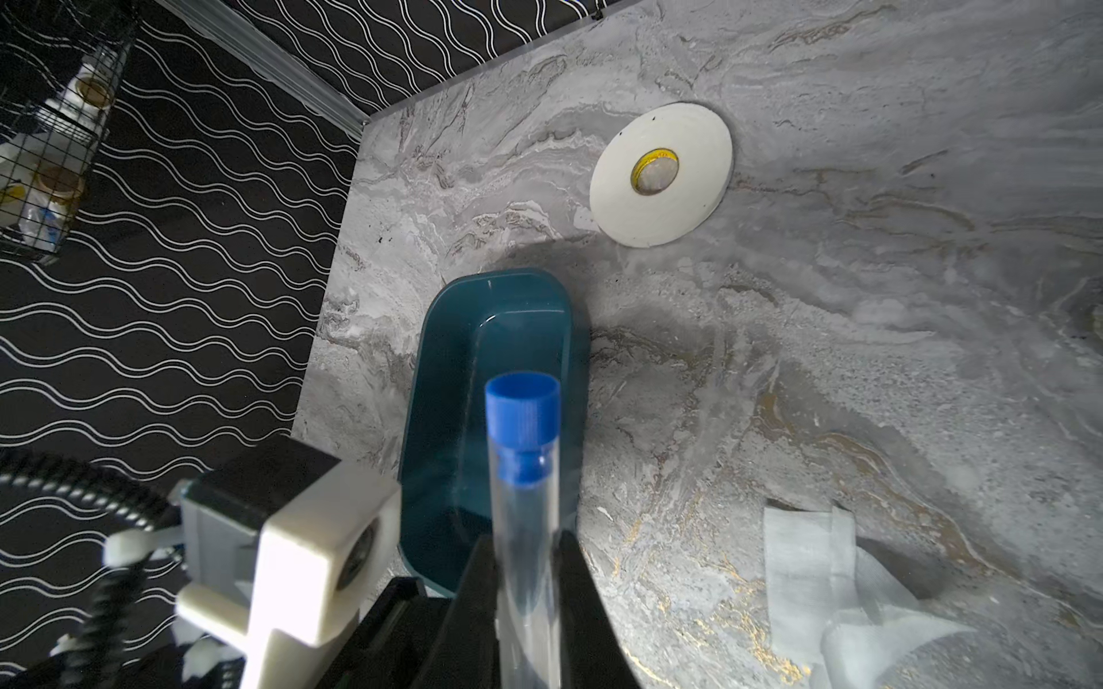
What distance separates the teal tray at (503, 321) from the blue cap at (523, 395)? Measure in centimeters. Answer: Roughly 32.1 centimeters
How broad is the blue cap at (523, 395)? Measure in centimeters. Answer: Roughly 1.6 centimeters
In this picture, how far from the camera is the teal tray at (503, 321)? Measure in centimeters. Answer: Roughly 40.0 centimeters
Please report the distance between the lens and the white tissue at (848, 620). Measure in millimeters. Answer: Roughly 219 millimeters
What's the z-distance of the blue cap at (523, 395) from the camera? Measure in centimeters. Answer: Roughly 8.1 centimeters
